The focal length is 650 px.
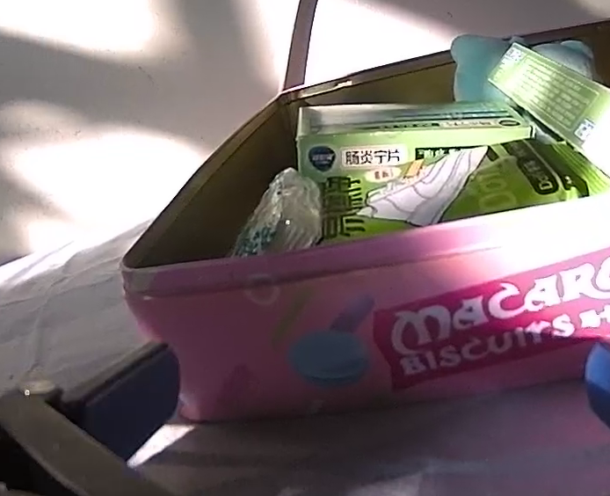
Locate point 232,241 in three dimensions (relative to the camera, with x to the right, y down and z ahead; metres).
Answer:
(-0.041, -0.003, 0.373)

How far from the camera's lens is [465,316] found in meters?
0.22

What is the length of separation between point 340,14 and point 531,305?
40.6cm

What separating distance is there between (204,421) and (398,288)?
0.347 feet

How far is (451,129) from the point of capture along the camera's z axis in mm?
329

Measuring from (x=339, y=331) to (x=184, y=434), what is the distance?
0.09 m

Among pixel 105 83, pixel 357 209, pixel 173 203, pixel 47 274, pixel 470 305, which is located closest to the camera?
pixel 470 305

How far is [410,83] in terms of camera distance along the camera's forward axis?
485mm

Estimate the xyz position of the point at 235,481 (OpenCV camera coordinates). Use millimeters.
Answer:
(-27, 85, 228)

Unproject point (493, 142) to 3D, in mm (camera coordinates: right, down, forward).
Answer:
(98, -55, 331)

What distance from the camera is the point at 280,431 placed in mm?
246

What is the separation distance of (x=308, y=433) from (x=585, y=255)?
0.12m

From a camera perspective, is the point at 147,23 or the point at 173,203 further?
the point at 147,23

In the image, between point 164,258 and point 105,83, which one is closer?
point 164,258

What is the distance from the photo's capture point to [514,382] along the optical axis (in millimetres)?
226

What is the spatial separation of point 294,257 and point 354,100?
1.015 ft

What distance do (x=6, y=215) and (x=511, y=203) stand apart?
465 millimetres

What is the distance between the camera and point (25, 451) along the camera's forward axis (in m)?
0.08

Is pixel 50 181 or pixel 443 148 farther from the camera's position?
pixel 50 181

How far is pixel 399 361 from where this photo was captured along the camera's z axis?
0.23m

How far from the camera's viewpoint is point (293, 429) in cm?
24.5

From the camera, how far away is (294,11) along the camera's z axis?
53.8 cm

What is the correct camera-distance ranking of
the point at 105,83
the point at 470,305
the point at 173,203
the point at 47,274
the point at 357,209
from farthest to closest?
the point at 105,83 > the point at 47,274 > the point at 173,203 > the point at 357,209 > the point at 470,305
